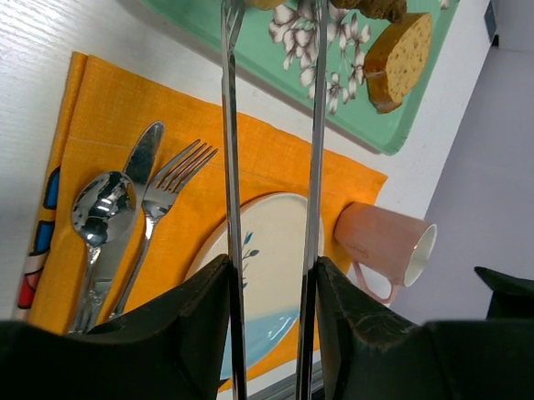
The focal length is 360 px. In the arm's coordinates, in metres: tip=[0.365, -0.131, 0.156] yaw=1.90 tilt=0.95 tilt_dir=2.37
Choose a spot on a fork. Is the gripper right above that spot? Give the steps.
Fork: at (163, 189)
Going straight down, the gripper lands at: (273, 263)
Gap right in the image ≈ 0.034 m (measured parallel to the ground, though from here the point appears left of the landing spot)
Gap up in the image ≈ -0.016 m (measured parallel to the ground, though from here the point appears above the landing spot)
Image right, in the arm's axes = (cos(yaw), sin(yaw)) = (cos(1.90), sin(1.90)) = (-0.323, 0.946)
Image up, in the arm's axes = (-sin(yaw), cos(yaw)) = (-0.946, -0.323)
Move = gap right · image right + gap up · image up = 0.034 · (-0.323, 0.946) + (-0.016) · (-0.946, -0.323) = (0.004, 0.037) m
Goal = tip + move = (0.365, -0.131) + (0.004, 0.037) = (0.369, -0.094) m
Distance to move = √(0.004² + 0.037²) = 0.037 m
Lined up (within 0.02 m)? 0.037 ≥ 0.02, so no
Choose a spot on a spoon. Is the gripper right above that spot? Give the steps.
Spoon: at (103, 214)
Going straight down, the gripper lands at: (273, 263)
Gap right in the image ≈ -0.015 m
Gap up in the image ≈ -0.012 m (measured parallel to the ground, though from here the point appears above the landing spot)
Image right, in the arm's axes = (cos(yaw), sin(yaw)) = (cos(1.90), sin(1.90)) = (-0.323, 0.946)
Image up, in the arm's axes = (-sin(yaw), cos(yaw)) = (-0.946, -0.323)
Move = gap right · image right + gap up · image up = -0.015 · (-0.323, 0.946) + (-0.012) · (-0.946, -0.323) = (0.016, -0.010) m
Goal = tip + move = (0.365, -0.131) + (0.016, -0.010) = (0.381, -0.141) m
Distance to move = √(0.016² + (-0.010)²) = 0.019 m
Lined up (within 0.02 m)? 0.019 < 0.02, so yes
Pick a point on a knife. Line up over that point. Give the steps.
Knife: at (139, 165)
Going straight down, the gripper lands at: (273, 263)
Gap right in the image ≈ 0.021 m (measured parallel to the ground, though from here the point appears left of the landing spot)
Gap up in the image ≈ 0.006 m
Image right, in the arm's axes = (cos(yaw), sin(yaw)) = (cos(1.90), sin(1.90)) = (-0.323, 0.946)
Image up, in the arm's axes = (-sin(yaw), cos(yaw)) = (-0.946, -0.323)
Move = gap right · image right + gap up · image up = 0.021 · (-0.323, 0.946) + 0.006 · (-0.946, -0.323) = (-0.012, 0.018) m
Goal = tip + move = (0.365, -0.131) + (-0.012, 0.018) = (0.353, -0.113) m
Distance to move = √((-0.012)² + 0.018²) = 0.022 m
Already lined up (within 0.02 m)? 0.022 ≥ 0.02, so no
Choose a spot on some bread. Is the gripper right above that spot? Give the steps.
Bread: at (396, 59)
Going straight down, the gripper lands at: (273, 263)
Gap right in the image ≈ 0.321 m
Gap up in the image ≈ 0.052 m
Image right, in the arm's axes = (cos(yaw), sin(yaw)) = (cos(1.90), sin(1.90)) = (-0.323, 0.946)
Image up, in the arm's axes = (-sin(yaw), cos(yaw)) = (-0.946, -0.323)
Move = gap right · image right + gap up · image up = 0.321 · (-0.323, 0.946) + 0.052 · (-0.946, -0.323) = (-0.153, 0.287) m
Goal = tip + move = (0.365, -0.131) + (-0.153, 0.287) = (0.212, 0.156) m
Distance to move = √((-0.153)² + 0.287²) = 0.325 m
Lined up (within 0.02 m)? 0.325 ≥ 0.02, so no
